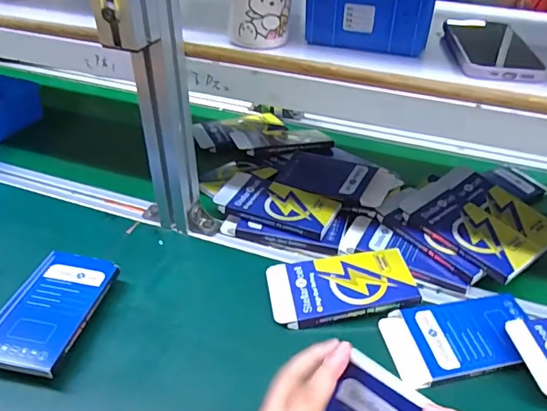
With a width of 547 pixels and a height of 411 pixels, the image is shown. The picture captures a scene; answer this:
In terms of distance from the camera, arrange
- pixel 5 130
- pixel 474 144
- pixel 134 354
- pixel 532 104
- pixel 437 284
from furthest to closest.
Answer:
pixel 474 144 → pixel 5 130 → pixel 437 284 → pixel 134 354 → pixel 532 104

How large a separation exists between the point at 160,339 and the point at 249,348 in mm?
90

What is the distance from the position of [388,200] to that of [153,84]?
0.32m

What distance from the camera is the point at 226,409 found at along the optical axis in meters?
0.43

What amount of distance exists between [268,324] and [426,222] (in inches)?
9.15

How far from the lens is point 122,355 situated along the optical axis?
458 mm

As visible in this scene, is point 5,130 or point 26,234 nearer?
point 26,234

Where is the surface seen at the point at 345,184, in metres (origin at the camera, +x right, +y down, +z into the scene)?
(0.097, -0.028, 0.621)

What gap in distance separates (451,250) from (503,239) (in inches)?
2.55

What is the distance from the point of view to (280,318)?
19.16 inches

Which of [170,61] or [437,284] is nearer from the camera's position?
[170,61]

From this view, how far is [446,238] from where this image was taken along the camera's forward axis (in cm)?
54.7

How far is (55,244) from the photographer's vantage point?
58.1 cm

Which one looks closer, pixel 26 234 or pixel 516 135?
pixel 26 234

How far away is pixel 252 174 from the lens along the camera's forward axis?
2.223 ft

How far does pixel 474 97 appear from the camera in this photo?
41.8cm

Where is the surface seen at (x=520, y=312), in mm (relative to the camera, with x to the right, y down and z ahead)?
(260, 112, 486)

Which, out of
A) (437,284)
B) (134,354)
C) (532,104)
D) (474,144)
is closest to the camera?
(532,104)

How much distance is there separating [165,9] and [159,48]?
36 mm

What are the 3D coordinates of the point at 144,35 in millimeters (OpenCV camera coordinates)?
(-118, -155, 428)

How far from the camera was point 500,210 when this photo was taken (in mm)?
587

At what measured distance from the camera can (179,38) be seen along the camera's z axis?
48.1cm

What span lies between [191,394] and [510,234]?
40.2 centimetres
